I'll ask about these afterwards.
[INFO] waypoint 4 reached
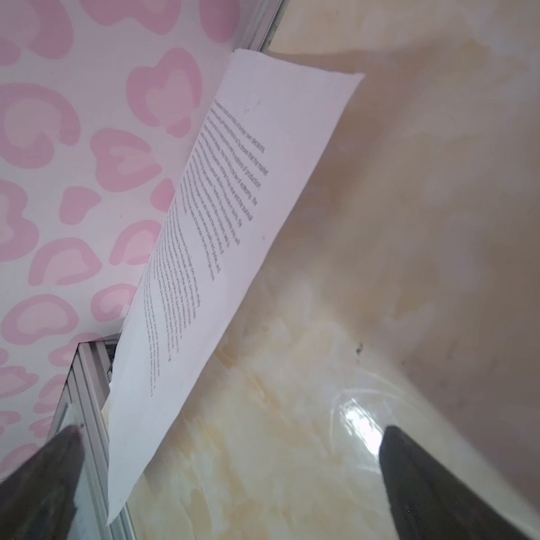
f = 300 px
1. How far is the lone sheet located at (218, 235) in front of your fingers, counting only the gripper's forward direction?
10.6 cm
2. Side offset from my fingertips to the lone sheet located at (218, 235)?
left by 0.4 cm
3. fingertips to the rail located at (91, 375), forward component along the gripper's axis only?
20.1 cm
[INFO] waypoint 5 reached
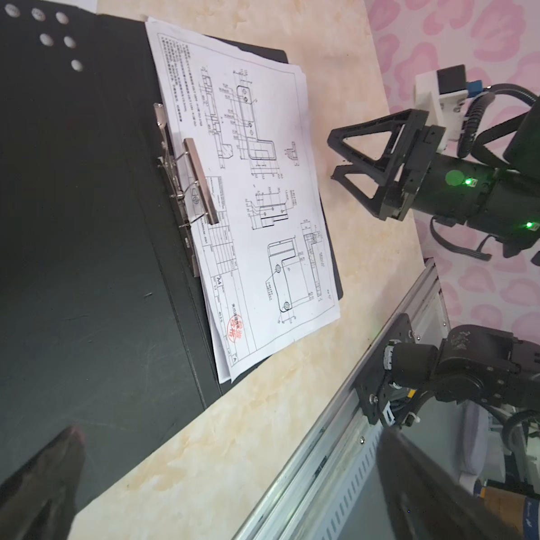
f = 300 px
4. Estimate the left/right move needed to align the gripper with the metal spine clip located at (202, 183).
left by 1.9 cm
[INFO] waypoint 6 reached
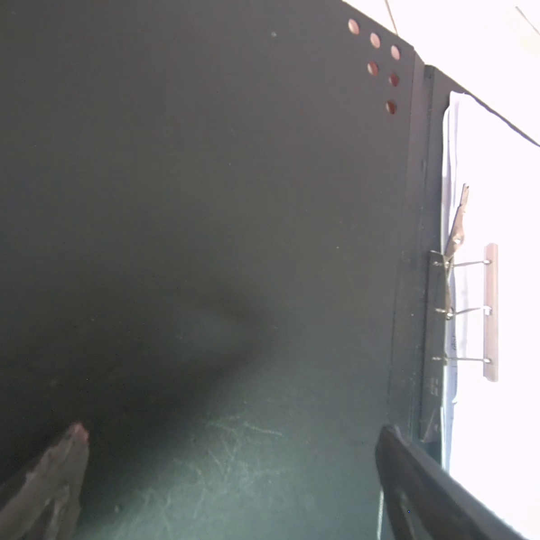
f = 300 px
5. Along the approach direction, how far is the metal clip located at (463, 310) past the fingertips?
7.5 cm
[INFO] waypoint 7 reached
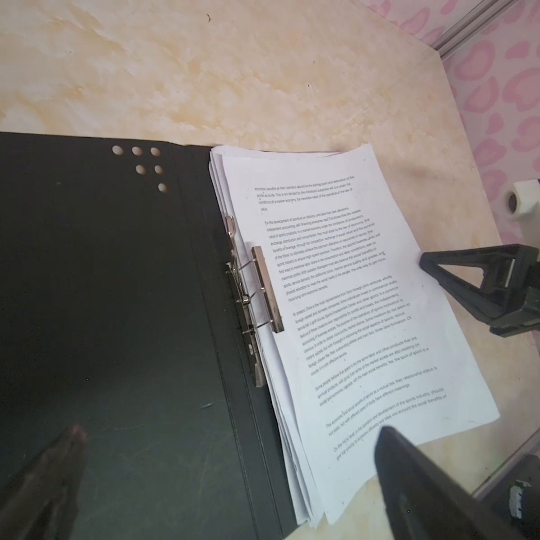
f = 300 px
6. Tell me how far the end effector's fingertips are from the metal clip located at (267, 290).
16.1 cm
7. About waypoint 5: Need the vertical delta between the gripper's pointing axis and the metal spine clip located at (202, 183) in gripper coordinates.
up by 3.5 cm
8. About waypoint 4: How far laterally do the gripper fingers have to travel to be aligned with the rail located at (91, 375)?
left by 15.3 cm
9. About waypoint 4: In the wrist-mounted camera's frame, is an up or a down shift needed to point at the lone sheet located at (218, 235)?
up
